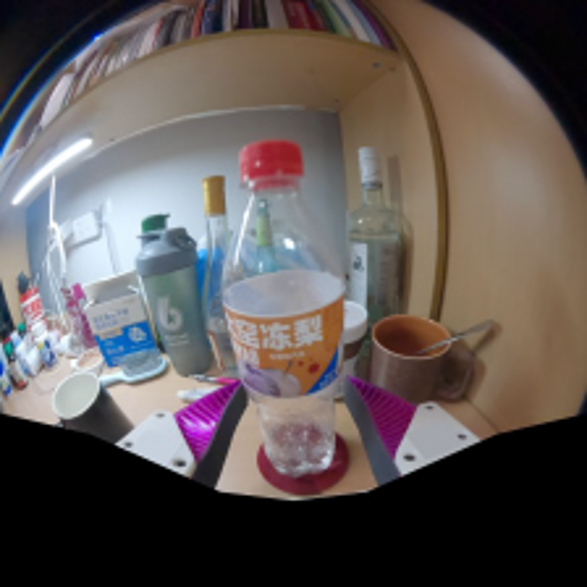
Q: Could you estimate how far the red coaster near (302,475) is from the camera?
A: About 15 centimeters from the camera.
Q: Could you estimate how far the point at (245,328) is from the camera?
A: About 10 centimeters from the camera.
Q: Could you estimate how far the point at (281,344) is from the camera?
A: About 10 centimeters from the camera.
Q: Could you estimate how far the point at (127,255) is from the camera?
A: About 50 centimeters from the camera.
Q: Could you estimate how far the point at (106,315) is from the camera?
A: About 30 centimeters from the camera.
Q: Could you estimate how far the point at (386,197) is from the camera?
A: About 33 centimeters from the camera.
